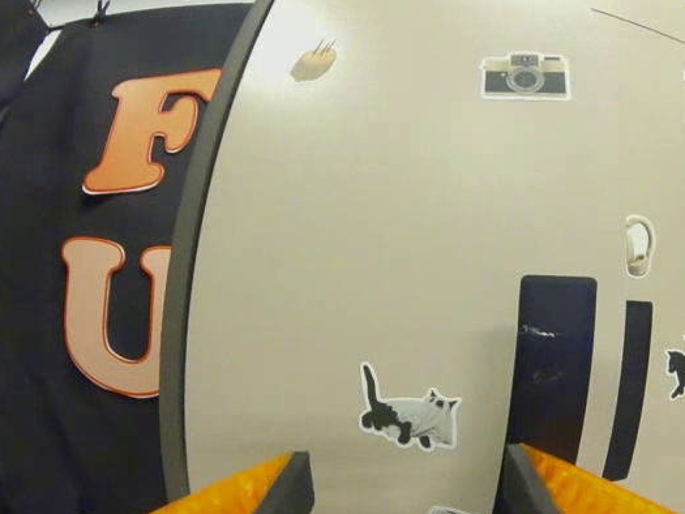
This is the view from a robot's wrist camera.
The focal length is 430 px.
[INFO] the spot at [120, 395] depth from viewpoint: 720 mm.
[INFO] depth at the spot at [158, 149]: 792 mm.
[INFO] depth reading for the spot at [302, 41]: 308 mm.
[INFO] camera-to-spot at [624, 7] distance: 295 mm.
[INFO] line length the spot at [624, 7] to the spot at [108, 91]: 1010 mm.
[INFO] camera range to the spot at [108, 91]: 814 mm.
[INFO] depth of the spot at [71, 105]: 802 mm.
